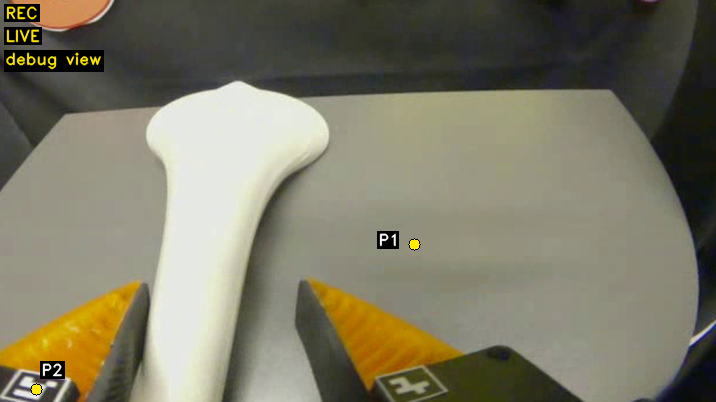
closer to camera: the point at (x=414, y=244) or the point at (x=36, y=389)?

The point at (x=36, y=389)

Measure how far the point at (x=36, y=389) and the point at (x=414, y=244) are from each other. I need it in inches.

Around 7.1 inches

